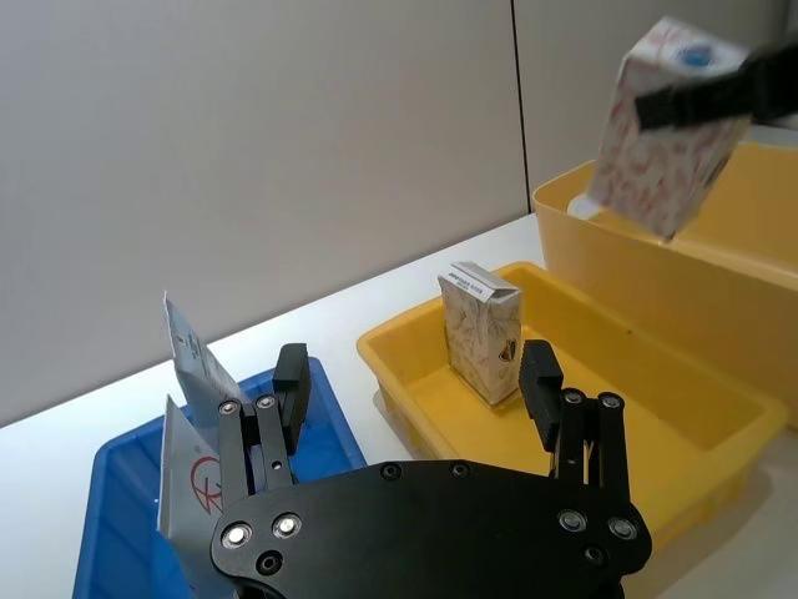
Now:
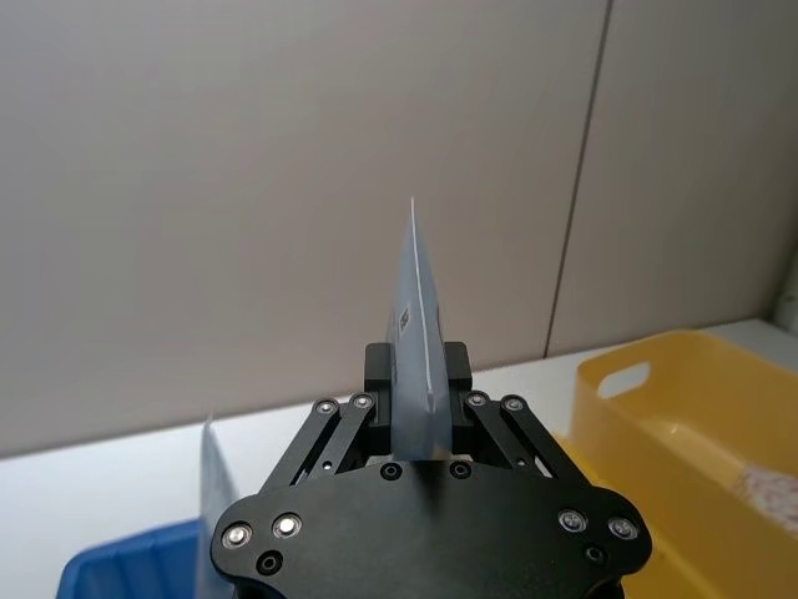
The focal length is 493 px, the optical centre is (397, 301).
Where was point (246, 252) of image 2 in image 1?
[192, 160]
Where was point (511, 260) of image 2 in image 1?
[466, 115]
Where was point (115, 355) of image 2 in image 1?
[103, 285]
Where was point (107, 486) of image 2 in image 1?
[130, 400]
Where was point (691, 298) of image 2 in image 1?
hidden
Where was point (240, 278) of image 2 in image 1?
[195, 188]
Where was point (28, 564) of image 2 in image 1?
[76, 467]
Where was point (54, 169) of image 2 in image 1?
out of view
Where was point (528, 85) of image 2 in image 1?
out of view
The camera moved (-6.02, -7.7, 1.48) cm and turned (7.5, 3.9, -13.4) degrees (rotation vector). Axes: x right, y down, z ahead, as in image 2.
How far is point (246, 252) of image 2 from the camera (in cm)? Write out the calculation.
Match in image 1: (192, 160)
Lens distortion: small
Without the rotation = (192, 160) rotated by (-7.5, -3.9, 13.4) degrees = (191, 177)
Shift in y = 177 − 252 = -75 px
Pixels from centre = 177 − 301 = -124 px
Depth = (focal length × move down − pixels from centre × move ahead) / shift = (493 × (-7.7) − (-124) × 1.48) / (-75) = (-3796.1 − (-183.52)) / (-75) = -3612.58 / (-75) = 48.2 cm
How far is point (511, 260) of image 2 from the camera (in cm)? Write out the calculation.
Match in image 1: (466, 115)
Lens distortion: small
Without the rotation = (466, 115) rotated by (-7.5, -3.9, 13.4) degrees = (462, 202)
Shift in y = 202 − 260 = -58 px
Pixels from centre = 202 − 301 = -99 px
Depth = (focal length × move down − pixels from centre × move ahead) / shift = (493 × (-7.7) − (-99) × 1.48) / (-58) = (-3796.1 − (-146.52)) / (-58) = -3649.58 / (-58) = 62.9 cm
